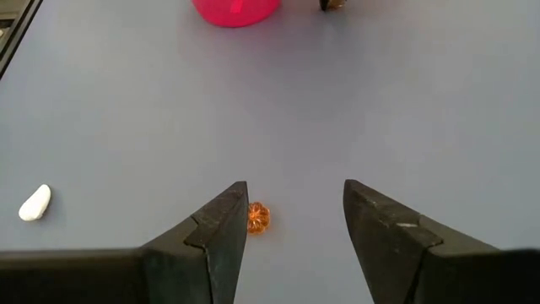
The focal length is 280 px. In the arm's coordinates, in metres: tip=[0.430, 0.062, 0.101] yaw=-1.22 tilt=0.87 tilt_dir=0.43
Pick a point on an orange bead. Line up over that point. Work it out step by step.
Orange bead: at (257, 211)
Going straight down, the gripper lands at: (293, 244)
Error right in the image ≈ -0.026 m
Error up in the image ≈ 0.022 m
Image right, in the arm's axes = (cos(yaw), sin(yaw)) = (cos(-1.22), sin(-1.22)) = (0.344, -0.939)
Image up, in the arm's axes = (-sin(yaw), cos(yaw)) = (0.939, 0.344)
Move = error right × image right + error up × image up = -0.026 × (0.344, -0.939) + 0.022 × (0.939, 0.344) = (0.012, 0.032) m
Goal = tip + move = (0.430, 0.062) + (0.012, 0.032) = (0.442, 0.094) m
Length of the move = √(0.012² + 0.032²) = 0.034 m
Already lined up (within 0.02 m)? 0.034 ≥ 0.02, so no
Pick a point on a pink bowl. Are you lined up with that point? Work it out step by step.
Pink bowl: at (228, 13)
Going straight down, the gripper lands at: (293, 244)
Error right in the image ≈ -0.057 m
Error up in the image ≈ 0.221 m
Image right, in the arm's axes = (cos(yaw), sin(yaw)) = (cos(-1.22), sin(-1.22)) = (0.344, -0.939)
Image up, in the arm's axes = (-sin(yaw), cos(yaw)) = (0.939, 0.344)
Move = error right × image right + error up × image up = -0.057 × (0.344, -0.939) + 0.221 × (0.939, 0.344) = (0.188, 0.130) m
Goal = tip + move = (0.430, 0.062) + (0.188, 0.130) = (0.618, 0.192) m
Length of the move = √(0.188² + 0.130²) = 0.229 m
Lined up (within 0.02 m)? 0.229 ≥ 0.02, so no
